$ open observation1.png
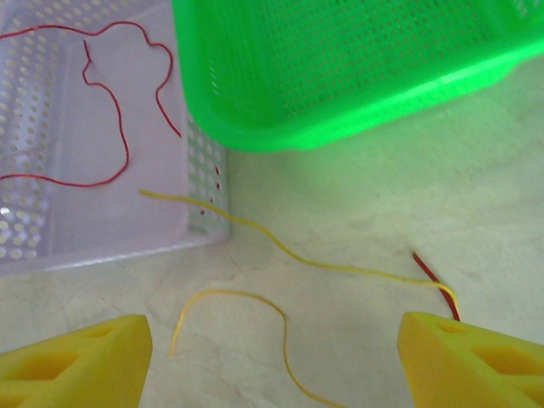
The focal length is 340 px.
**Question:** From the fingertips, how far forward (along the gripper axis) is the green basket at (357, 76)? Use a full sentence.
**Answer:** In the gripper's forward direction, the gap from the tips to the green basket at (357, 76) measures 24.0 centimetres.

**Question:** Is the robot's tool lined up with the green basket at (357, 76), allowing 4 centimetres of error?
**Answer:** Nope.

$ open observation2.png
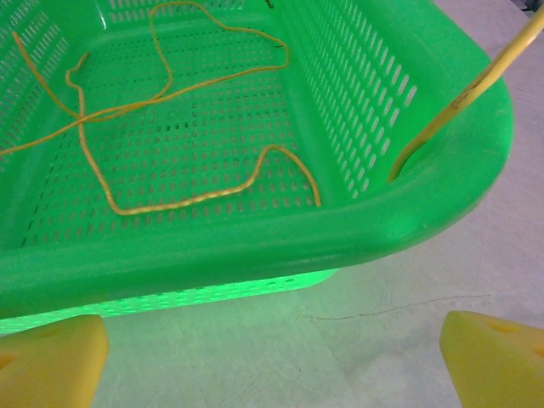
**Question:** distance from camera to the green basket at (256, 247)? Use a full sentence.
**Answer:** The green basket at (256, 247) has a depth from the camera of 7.1 centimetres.

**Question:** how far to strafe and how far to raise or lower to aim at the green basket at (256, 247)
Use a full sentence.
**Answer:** In its own frame, the gripper should go toward the green basket at (256, 247) by 0.4 centimetres left and 3.3 centimetres up.

